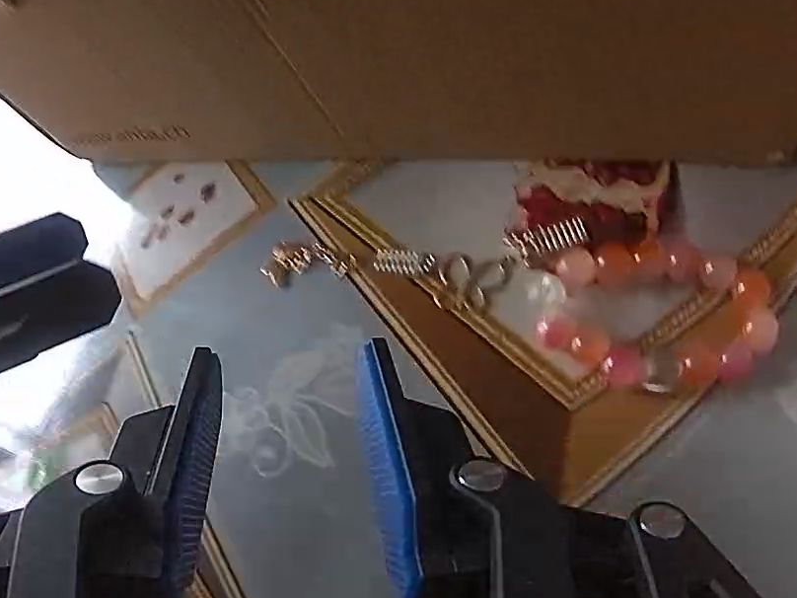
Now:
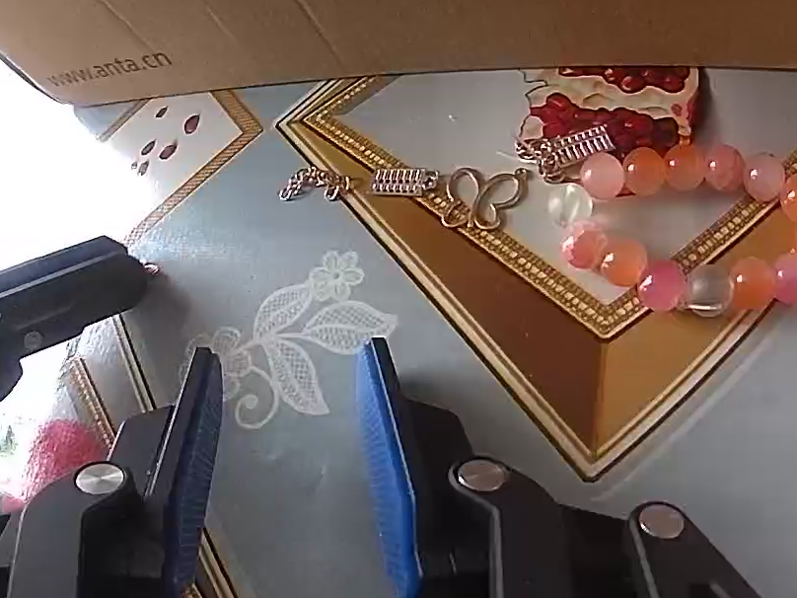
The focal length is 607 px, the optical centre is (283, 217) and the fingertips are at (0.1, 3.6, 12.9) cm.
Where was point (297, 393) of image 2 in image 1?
[308, 447]
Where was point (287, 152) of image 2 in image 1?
[298, 227]
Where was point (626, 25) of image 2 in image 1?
[607, 124]
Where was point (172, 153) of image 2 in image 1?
[190, 220]
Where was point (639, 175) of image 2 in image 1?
[608, 267]
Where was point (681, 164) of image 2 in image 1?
[645, 259]
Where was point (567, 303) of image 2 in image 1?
[540, 377]
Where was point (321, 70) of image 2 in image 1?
[328, 151]
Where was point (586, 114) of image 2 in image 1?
[566, 207]
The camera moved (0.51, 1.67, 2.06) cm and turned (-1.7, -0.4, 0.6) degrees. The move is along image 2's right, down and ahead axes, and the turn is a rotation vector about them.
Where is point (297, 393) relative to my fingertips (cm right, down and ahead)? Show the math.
Same point in image 1: (308, 447)
Lens distortion: too large to triangulate
Depth by eye: about 14.0 cm
Right of the camera = (x - centre x) * depth / focal length = (297 - 283) * 14.0 / 607 = 0.3 cm
Down from the camera = (y - centre y) * depth / focal length = (393 - 217) * 14.0 / 607 = 4.1 cm
Offset = (right, down, depth) - fingertips = (0.3, 4.1, 14.0) - (0.1, 3.6, 12.9) = (0.2, 0.5, 1.1) cm
If I closed now, would that point be between the fingertips? maybe
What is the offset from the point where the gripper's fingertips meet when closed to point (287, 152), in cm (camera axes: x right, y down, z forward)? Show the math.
Same point in image 1: (298, 227)
Lens distortion: small
Corrected for the turn = (298, 227) rotated by (1.7, 0.4, -0.6) degrees = (302, 209)
Parallax in y = 209 - 152 = 57 px
Pixels from centre = 209 - 217 = -8 px
Depth = (focal length * move down - pixels from centre * move ahead) / parallax = (607 * 1.67 - (-8) * 2.06) / 57 = (1013.69 - (-16.48)) / 57 = 1030.17 / 57 = 18.1 cm
Right of the camera = (x - centre x) * depth / focal length = (287 - 283) * 18.1 / 607 = 0.1 cm
Down from the camera = (y - centre y) * depth / focal length = (152 - 217) * 18.1 / 607 = -1.9 cm
Offset = (right, down, depth) - fingertips = (0.1, -1.9, 18.1) - (0.1, 3.6, 12.9) = (0.0, -5.5, 5.2) cm
If I closed now, would that point be between the fingertips? no
